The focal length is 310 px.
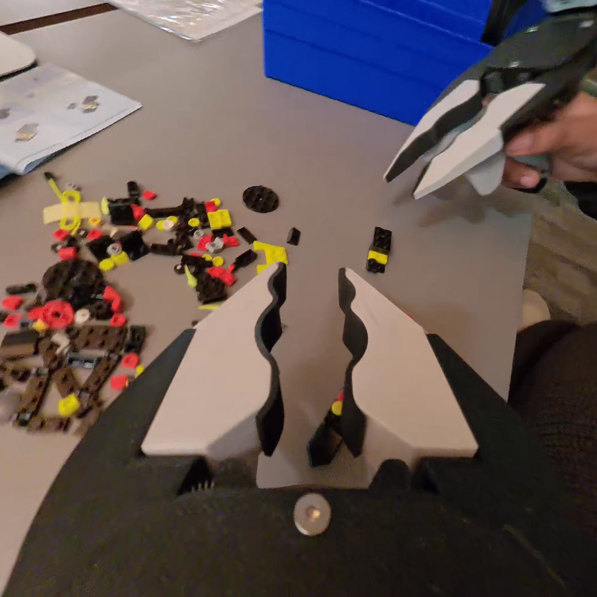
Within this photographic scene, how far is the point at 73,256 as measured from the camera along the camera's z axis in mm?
221

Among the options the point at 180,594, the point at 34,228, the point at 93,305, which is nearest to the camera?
the point at 180,594

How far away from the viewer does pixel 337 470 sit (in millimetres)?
179

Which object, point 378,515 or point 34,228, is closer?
point 378,515

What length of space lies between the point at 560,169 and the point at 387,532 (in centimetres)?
34.4

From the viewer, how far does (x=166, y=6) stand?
0.453m

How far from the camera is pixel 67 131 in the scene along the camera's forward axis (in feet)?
0.946

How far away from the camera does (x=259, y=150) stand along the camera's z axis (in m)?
0.323

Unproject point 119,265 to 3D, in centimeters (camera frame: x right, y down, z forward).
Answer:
(-12.3, -2.3, 22.8)

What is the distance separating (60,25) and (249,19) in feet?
0.827

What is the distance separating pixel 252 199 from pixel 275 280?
179mm

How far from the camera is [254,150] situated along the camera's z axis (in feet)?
1.056

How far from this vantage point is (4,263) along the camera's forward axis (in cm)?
21.6

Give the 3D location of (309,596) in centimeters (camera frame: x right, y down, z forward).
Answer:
(0.2, 4.0, 4.1)

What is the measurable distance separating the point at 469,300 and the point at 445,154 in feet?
0.404

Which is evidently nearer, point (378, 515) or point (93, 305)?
point (378, 515)

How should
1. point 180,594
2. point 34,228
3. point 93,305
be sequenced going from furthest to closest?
point 34,228, point 93,305, point 180,594

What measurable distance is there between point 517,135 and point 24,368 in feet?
1.143

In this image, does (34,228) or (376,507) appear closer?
(376,507)

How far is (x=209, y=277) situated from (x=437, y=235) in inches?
8.64

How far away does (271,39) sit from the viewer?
364 mm

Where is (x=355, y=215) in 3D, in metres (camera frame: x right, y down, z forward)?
(0.057, -0.079, 0.297)

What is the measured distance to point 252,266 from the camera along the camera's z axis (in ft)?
0.809
